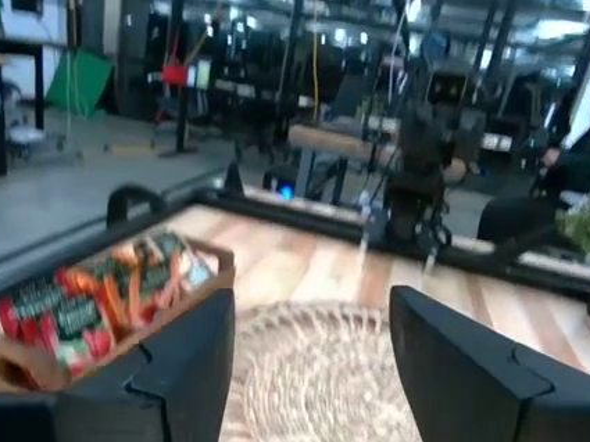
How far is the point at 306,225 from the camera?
743mm

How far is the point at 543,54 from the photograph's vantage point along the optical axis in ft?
11.105

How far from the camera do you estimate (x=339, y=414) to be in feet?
1.132

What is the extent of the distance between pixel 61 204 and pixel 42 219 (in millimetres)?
292

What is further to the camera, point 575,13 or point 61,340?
point 575,13

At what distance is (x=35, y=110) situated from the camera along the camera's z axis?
3612 millimetres

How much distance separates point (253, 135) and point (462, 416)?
3726 millimetres

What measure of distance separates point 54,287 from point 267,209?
476mm

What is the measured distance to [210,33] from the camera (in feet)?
12.249

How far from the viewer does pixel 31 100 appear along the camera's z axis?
356.6 centimetres

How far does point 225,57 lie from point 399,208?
11.063 ft

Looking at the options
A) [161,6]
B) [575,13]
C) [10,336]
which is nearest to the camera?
[10,336]

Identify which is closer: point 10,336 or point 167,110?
point 10,336

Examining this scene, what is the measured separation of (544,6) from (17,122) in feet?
13.703

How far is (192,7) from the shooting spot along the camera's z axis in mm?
3760

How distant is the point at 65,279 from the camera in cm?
33.2

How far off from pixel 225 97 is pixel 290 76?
60.7cm

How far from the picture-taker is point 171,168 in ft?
12.260

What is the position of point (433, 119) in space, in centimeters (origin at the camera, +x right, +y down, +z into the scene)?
(16.6, -12.1, 55.1)

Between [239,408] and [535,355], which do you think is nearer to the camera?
[535,355]

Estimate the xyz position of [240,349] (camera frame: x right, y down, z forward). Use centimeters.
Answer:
(-4.9, 11.7, 40.2)

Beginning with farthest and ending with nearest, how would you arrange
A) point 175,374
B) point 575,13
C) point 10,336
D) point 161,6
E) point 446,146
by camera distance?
point 161,6 > point 575,13 > point 446,146 > point 10,336 > point 175,374

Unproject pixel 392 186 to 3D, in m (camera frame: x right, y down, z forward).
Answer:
(0.150, -0.054, 0.710)
